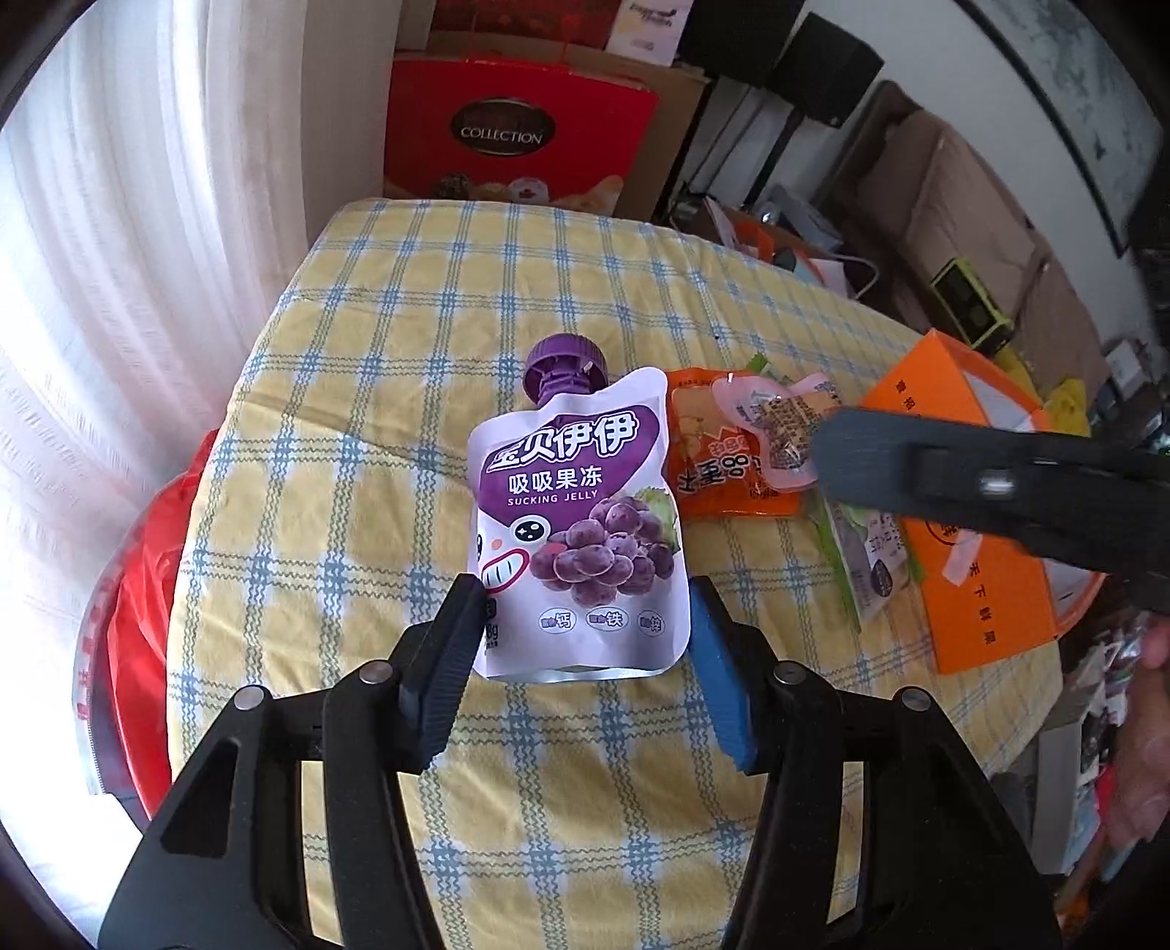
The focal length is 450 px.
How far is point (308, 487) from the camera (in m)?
0.139
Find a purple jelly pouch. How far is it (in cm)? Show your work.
Location: (578, 527)
Opposite edges: (473, 533), (678, 520)
Size in pixels = sqrt((678 - 473)^2 + (533 - 520)^2) = 205 px
True size ≈ 6.1 cm
Distance = focal length * true size / size in pixels = 450 * 6.1 / 205 = 13.4 cm
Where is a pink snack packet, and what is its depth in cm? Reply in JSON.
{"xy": [776, 432], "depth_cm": 17.8}
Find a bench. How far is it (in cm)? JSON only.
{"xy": [410, 410], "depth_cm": 16.5}
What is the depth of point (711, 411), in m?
0.187
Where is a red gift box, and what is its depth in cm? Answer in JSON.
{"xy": [512, 139], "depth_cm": 40.5}
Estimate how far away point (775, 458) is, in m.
0.171
